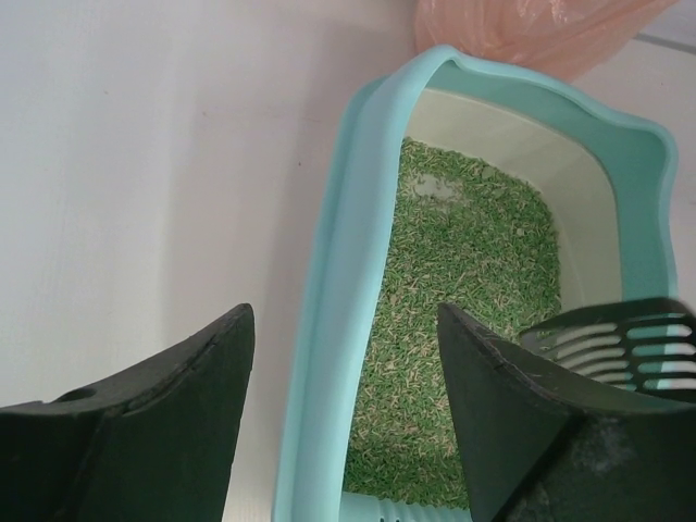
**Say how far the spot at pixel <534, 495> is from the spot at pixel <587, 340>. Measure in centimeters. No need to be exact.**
Roughly 26 cm.

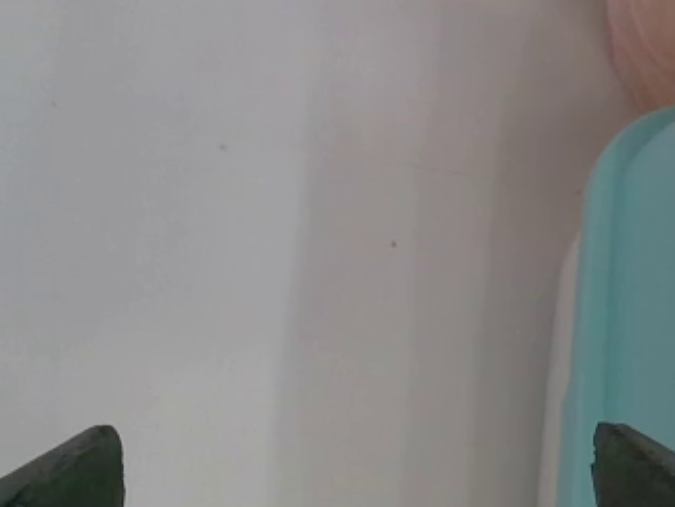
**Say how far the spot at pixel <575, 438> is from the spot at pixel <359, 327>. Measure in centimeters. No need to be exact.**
Roughly 15 cm.

